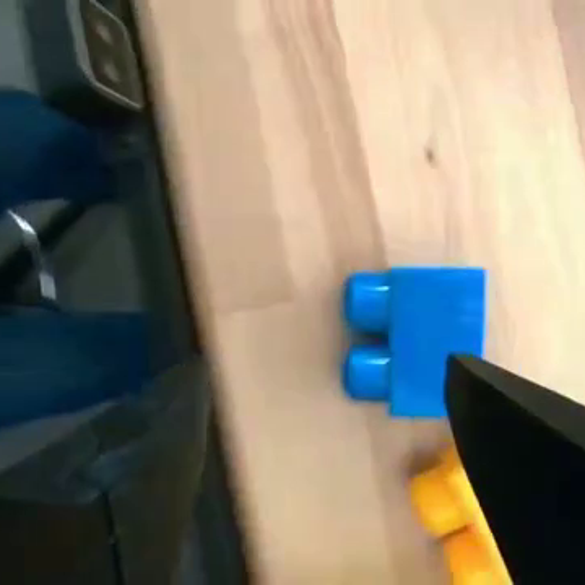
Cropping in from just one edge, from which edge, top or bottom, would the yellow block at (x=450, y=504) survive longer than the blue block at (x=415, y=338)? Answer: top
Would the blue block at (x=415, y=338) mostly fit inside a crop of the image's right half? Answer: yes
